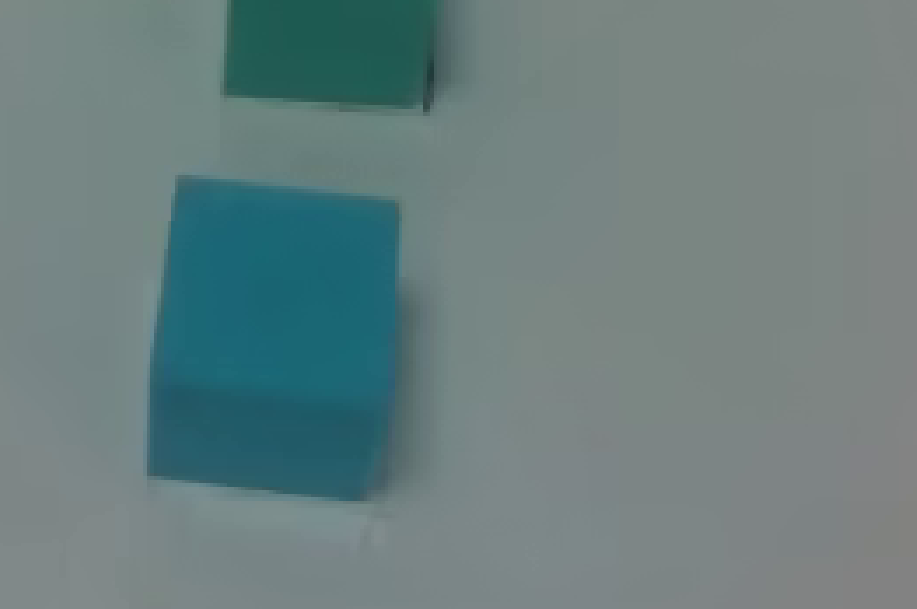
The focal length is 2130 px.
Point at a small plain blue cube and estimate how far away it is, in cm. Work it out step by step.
Location: (278, 323)
Edges: (260, 486), (295, 191)
Apparent size = sqrt((295 - 260)^2 + (486 - 191)^2) = 297 px
Actual size: about 5.2 cm
Distance from the camera = focal length * actual size / apparent size = 2130 * 5.2 / 297 = 37.3 cm
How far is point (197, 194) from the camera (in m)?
0.37
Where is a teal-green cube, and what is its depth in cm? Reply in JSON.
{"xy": [330, 19], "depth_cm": 41.4}
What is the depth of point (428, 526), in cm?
37.7
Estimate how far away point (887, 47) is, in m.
0.45
